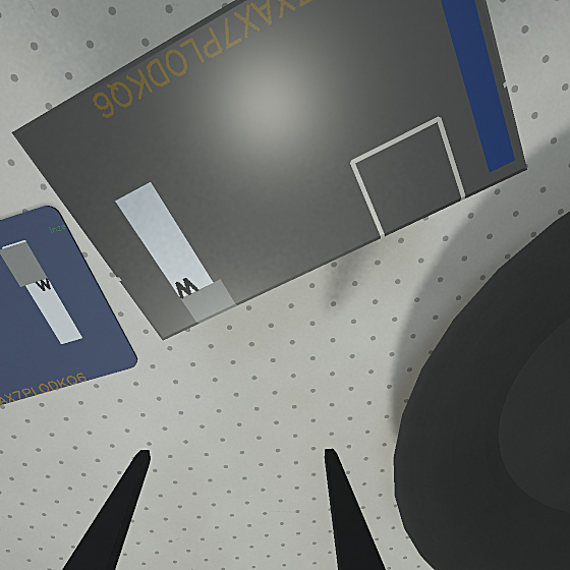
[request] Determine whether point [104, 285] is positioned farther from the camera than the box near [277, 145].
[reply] Yes.
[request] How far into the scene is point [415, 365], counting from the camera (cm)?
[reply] Approximately 13.7cm.
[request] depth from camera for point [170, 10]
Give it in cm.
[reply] Approximately 9.5cm.
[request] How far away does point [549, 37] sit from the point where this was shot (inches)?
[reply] Approximately 3.9in.
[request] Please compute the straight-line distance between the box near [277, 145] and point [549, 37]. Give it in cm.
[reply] Approximately 8.5cm.
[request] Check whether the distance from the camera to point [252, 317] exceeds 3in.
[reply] Yes.
